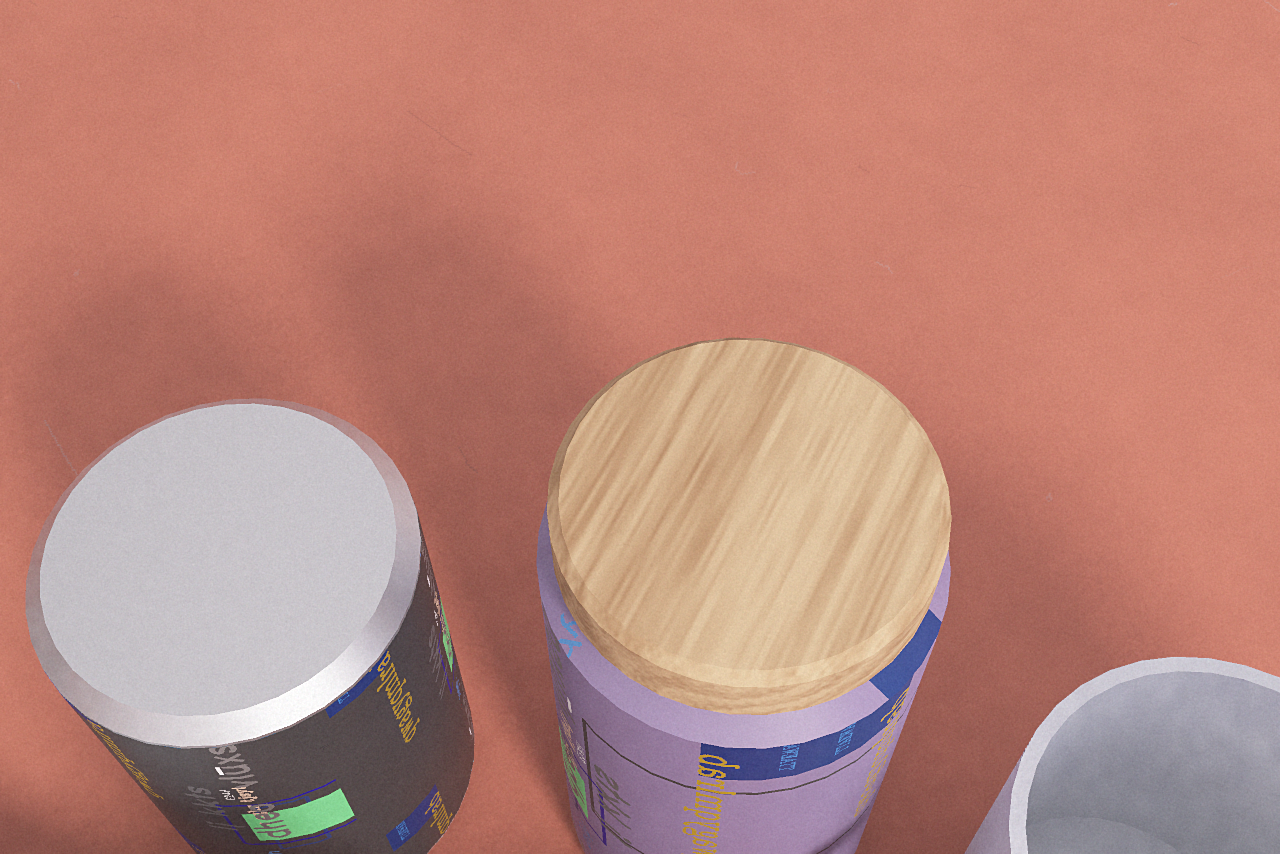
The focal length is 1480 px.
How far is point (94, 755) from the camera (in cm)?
36.9
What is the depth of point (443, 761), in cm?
32.9
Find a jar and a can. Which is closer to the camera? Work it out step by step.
Jar: at (738, 598), depth: about 23.1 cm
Can: at (258, 632), depth: about 26.7 cm
Compare the depths: 23.1 < 26.7
Closer: jar
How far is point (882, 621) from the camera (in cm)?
22.9
